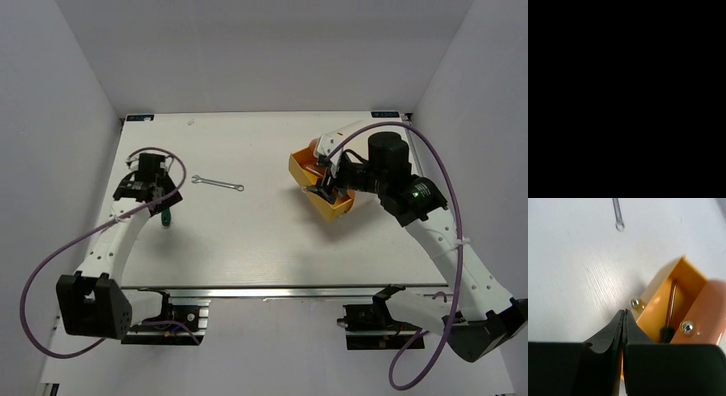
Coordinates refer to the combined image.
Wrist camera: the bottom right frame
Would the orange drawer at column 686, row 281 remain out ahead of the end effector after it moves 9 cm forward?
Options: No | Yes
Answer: Yes
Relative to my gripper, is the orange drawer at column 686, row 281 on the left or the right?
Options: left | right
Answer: right
